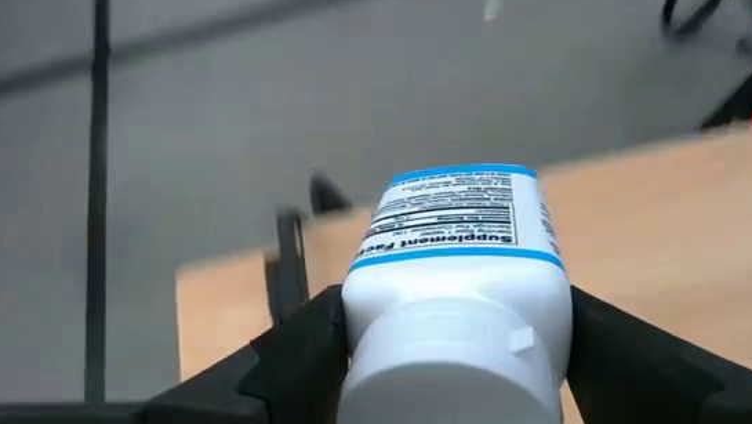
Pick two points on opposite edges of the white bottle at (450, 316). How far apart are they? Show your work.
Real size ≈ 4.4 cm
Opposite edges: (345, 316), (571, 316)
Size in the image = 571 − 345 = 226 px
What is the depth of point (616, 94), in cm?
123.2
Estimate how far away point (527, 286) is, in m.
0.081
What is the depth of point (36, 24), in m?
1.691
